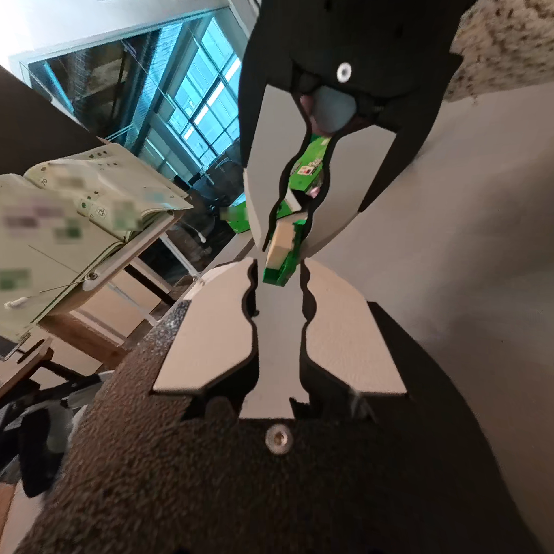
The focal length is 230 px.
Can you tell how far point (43, 385) is from the camera? Tell me briefly. -> It's 2.64 m away.
How far is it from point (43, 385) over to point (445, 244)? Tell me briefly. -> That's roughly 3.91 m.
Let me know the depth of point (531, 296). Tell me briefly. -> Maybe 0.14 m.
